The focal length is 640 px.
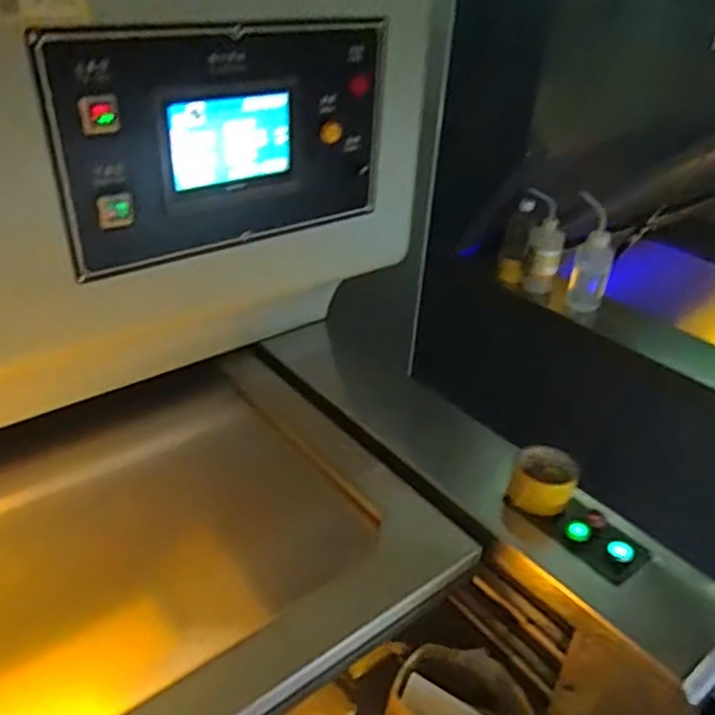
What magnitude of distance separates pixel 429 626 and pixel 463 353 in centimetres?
83.4

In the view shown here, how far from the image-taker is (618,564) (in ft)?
2.62

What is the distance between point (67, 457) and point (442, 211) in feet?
3.28

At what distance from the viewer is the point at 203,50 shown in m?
0.69

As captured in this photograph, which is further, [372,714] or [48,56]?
[372,714]

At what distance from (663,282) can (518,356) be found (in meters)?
0.73

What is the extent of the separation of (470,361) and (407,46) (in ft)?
3.34

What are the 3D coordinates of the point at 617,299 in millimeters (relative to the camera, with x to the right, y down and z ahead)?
(865, -193, 2140)

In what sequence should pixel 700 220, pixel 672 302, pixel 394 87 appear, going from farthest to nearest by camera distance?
1. pixel 700 220
2. pixel 672 302
3. pixel 394 87

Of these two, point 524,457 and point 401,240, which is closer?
point 524,457

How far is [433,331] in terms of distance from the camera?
68.63 inches

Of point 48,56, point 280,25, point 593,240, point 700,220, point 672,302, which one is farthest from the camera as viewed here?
point 700,220

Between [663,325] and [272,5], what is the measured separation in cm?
173.3

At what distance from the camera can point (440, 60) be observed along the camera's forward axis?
136.1cm

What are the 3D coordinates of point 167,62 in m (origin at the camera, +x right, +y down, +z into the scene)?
(-0.202, -0.312, 0.672)

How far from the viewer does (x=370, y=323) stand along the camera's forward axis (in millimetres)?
1757

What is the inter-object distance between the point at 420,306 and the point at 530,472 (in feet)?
2.85

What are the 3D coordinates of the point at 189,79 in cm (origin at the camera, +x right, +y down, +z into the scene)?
(-18.4, -30.5, 69.7)

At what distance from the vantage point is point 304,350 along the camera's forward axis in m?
1.19

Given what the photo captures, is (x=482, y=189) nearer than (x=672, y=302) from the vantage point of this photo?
Yes

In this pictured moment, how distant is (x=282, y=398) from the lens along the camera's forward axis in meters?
1.12

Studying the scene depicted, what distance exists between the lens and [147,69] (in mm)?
662

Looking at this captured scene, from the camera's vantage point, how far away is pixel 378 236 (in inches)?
39.29
